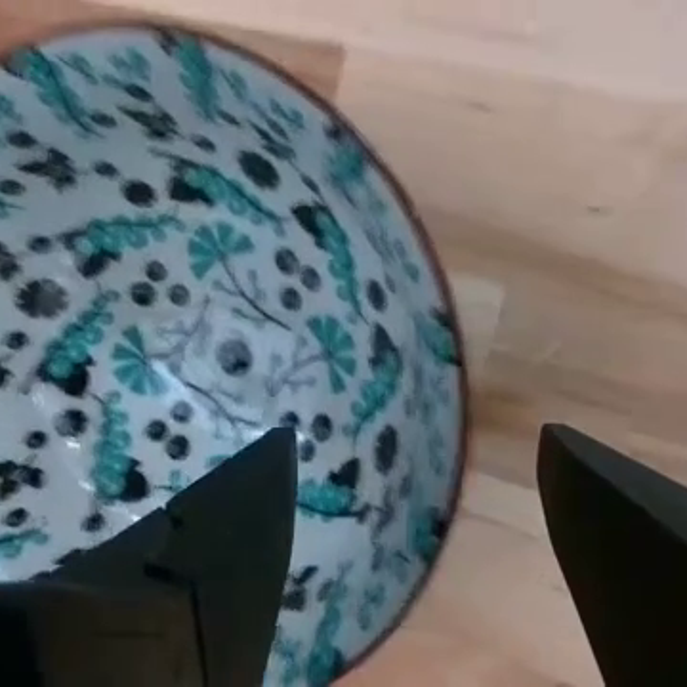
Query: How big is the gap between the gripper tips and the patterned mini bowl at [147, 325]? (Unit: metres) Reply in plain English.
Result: 0.082 m away.
